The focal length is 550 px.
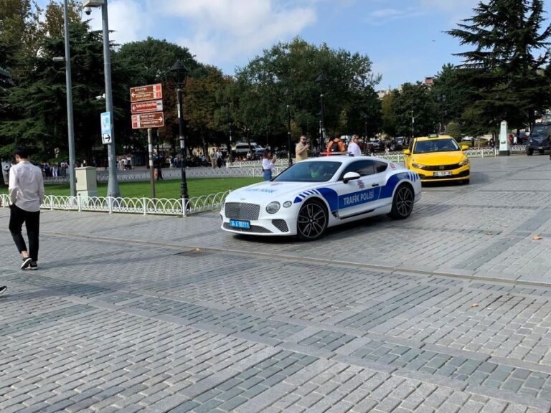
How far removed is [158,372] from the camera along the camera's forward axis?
425cm

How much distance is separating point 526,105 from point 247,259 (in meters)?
38.9

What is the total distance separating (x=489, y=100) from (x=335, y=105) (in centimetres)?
1518

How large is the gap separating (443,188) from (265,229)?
9407 millimetres

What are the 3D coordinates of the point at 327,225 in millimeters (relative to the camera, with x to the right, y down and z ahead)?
(986, 360, 10364)

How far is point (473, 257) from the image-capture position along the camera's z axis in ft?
26.0

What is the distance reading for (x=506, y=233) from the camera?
31.2 ft

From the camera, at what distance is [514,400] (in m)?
3.50

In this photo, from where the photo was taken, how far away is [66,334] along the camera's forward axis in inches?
209

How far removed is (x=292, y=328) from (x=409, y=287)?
6.63 feet

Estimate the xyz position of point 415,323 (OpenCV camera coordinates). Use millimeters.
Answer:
(1330, 1105, 5172)

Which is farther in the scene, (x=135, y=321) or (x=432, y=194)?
(x=432, y=194)

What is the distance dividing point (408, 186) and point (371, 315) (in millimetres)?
7058

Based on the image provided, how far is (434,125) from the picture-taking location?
250ft

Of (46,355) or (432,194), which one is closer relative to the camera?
(46,355)

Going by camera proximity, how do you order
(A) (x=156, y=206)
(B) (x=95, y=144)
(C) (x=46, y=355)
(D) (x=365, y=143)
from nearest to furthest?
(C) (x=46, y=355)
(A) (x=156, y=206)
(B) (x=95, y=144)
(D) (x=365, y=143)

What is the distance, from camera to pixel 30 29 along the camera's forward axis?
4581cm

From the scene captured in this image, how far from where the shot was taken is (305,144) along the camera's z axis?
57.9ft

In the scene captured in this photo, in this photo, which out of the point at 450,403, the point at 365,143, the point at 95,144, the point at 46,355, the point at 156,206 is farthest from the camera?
the point at 365,143

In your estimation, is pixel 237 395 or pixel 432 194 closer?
pixel 237 395

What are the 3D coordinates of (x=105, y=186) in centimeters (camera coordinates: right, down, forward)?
(-962, -112, 3135)

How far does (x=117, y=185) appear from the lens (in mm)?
18444

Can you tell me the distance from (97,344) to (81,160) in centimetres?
3323
